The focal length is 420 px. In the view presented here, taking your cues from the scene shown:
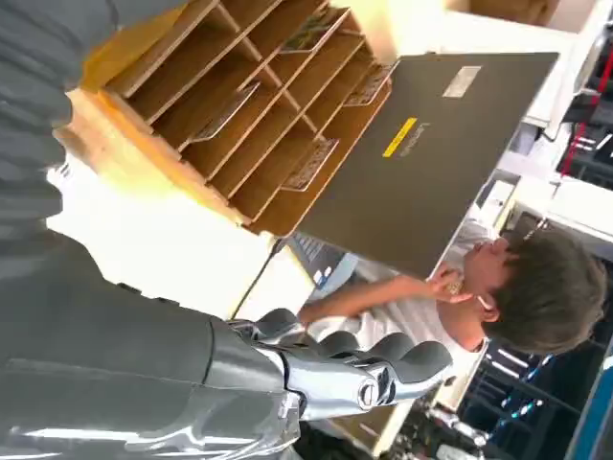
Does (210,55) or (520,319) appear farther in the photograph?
(520,319)

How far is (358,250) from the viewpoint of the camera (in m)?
0.470

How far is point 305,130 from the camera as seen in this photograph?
384 mm

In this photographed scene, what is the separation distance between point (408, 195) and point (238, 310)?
0.955 ft

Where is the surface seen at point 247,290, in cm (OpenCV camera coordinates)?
(-8.4, 8.8, 60.9)

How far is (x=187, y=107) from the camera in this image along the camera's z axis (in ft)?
1.091

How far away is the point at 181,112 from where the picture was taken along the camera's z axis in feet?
1.089

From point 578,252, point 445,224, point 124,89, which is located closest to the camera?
point 124,89

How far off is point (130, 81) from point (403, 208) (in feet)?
1.004

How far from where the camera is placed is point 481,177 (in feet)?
1.462

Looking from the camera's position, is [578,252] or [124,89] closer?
[124,89]

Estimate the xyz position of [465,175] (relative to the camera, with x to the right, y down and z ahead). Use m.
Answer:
(0.182, -0.062, 0.459)

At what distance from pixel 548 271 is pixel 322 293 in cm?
39.5

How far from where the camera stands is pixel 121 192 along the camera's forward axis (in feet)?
1.286

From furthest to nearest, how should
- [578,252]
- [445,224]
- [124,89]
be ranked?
1. [578,252]
2. [445,224]
3. [124,89]

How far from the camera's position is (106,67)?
0.292m

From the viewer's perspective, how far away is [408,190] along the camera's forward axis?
488 millimetres

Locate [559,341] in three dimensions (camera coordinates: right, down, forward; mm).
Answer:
(405, 179, 625)

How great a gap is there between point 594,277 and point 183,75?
63.9cm

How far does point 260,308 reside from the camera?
63.7 centimetres

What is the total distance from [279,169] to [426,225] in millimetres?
178

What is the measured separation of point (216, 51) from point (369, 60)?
15.6 cm

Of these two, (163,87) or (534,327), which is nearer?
(163,87)
